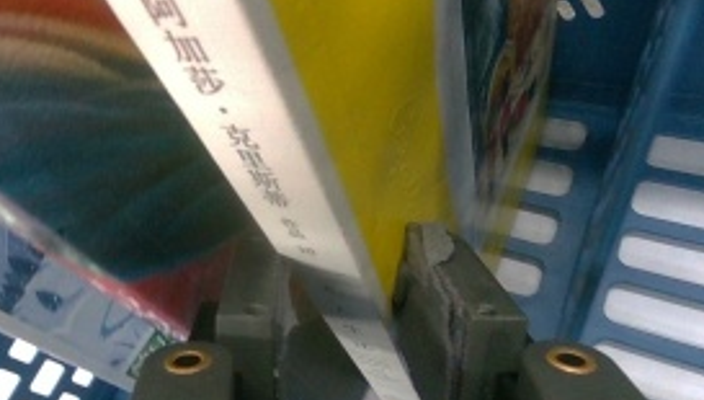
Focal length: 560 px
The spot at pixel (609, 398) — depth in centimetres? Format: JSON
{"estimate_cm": 6.4}
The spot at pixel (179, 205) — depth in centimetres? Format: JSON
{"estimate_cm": 8.6}
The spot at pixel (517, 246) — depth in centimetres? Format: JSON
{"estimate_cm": 23.8}
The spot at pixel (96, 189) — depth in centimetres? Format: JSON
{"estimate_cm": 7.0}
